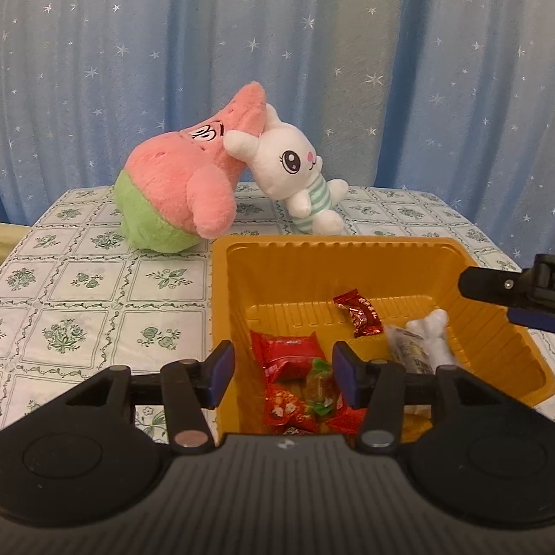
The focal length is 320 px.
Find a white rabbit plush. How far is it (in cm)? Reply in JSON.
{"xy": [283, 160], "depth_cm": 36.0}
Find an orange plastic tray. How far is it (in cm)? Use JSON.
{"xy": [278, 286], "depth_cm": 30.8}
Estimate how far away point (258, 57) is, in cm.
55.0
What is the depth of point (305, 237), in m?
0.299
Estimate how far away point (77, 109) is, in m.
0.597
